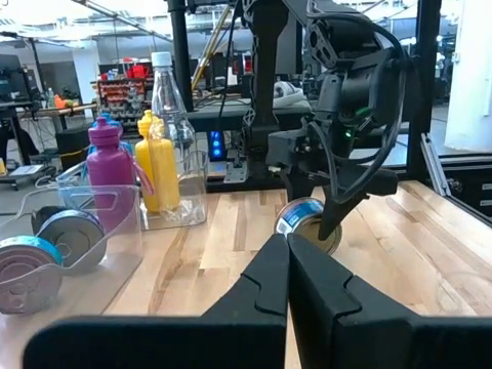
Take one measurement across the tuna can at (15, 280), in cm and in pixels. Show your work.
True size ~ 8.8 cm
Opposite edges: (15, 237), (15, 313)
Size in the image = 313 - 237 = 76 px
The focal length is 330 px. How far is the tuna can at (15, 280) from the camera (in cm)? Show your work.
Depth = focal length * true size / size in the image = 330 * 8.8 / 76 = 38.2 cm
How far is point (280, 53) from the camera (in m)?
0.909
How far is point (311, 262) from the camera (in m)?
0.083
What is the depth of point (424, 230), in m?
0.525
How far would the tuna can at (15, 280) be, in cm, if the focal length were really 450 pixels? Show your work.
Depth = focal length * true size / size in the image = 450 * 8.8 / 76 = 52.1 cm
